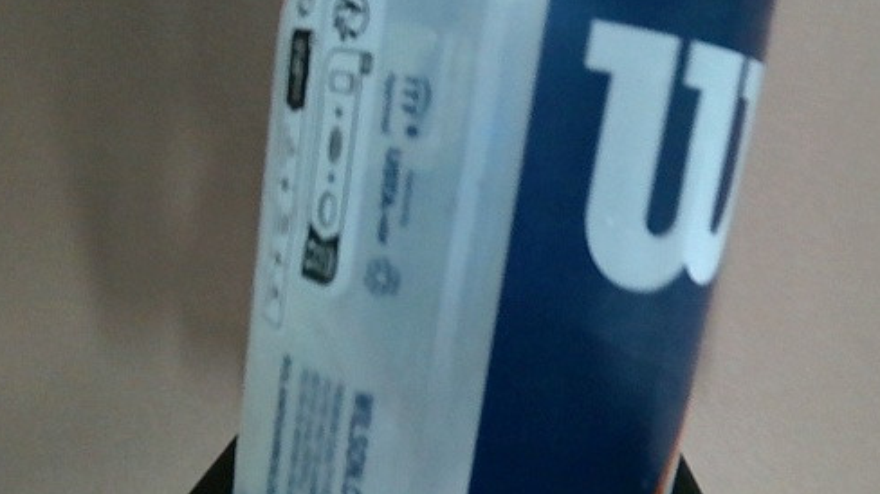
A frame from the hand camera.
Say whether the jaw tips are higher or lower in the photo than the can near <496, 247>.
Lower.
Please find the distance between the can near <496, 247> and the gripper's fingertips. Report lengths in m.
Approx. 0.099 m.
